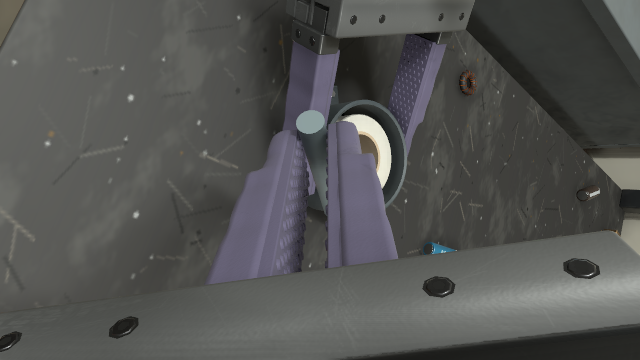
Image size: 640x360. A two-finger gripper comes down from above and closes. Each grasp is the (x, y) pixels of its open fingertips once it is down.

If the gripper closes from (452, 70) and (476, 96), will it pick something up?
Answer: Yes

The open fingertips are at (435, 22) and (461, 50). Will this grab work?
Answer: No

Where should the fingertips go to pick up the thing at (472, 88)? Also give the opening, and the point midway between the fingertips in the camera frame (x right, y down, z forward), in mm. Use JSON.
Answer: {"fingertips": [[455, 96], [474, 71]], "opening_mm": 42, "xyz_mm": [145, -96, 446]}

